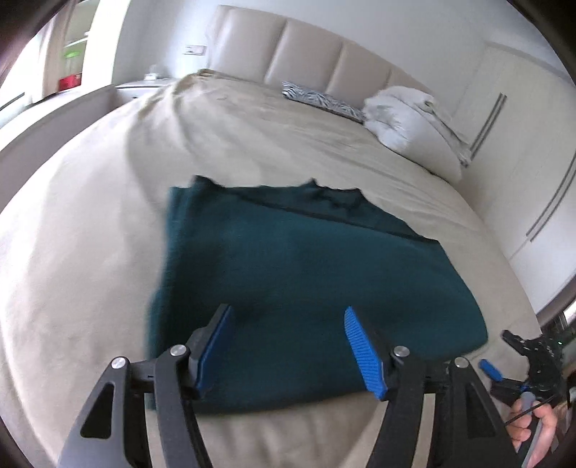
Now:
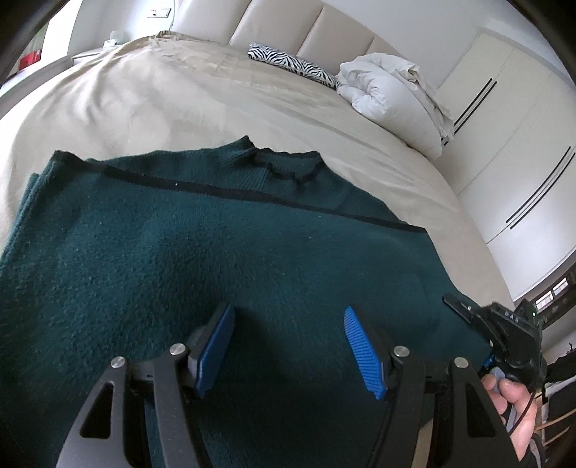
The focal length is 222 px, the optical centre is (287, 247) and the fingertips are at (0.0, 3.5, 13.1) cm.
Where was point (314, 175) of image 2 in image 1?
[358, 204]
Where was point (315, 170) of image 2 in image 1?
[358, 201]
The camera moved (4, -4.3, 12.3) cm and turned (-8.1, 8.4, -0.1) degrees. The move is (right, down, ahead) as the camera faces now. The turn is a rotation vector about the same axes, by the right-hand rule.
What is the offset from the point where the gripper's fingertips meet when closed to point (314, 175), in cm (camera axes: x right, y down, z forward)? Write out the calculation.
Match in image 1: (358, 204)
Lens distortion: too large to triangulate
Depth ≈ 24.8 cm
Right of the camera ≈ 3.1 cm
Down from the camera ≈ -8.3 cm
From the fingertips = (right, down, depth) - fingertips = (3.1, -8.3, 24.8) - (0.0, 3.5, 13.1) = (3.1, -11.8, 11.7) cm
Is that point where the fingertips would close? no
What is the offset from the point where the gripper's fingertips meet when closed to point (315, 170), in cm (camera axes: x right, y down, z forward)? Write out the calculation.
Match in image 1: (358, 201)
Lens distortion: too large to triangulate
Depth ≈ 25.1 cm
Right of the camera ≈ 3.3 cm
Down from the camera ≈ -9.1 cm
From the fingertips = (right, down, depth) - fingertips = (3.3, -9.1, 25.1) - (0.0, 3.5, 13.1) = (3.3, -12.6, 12.0) cm
Is that point where the fingertips would close? no
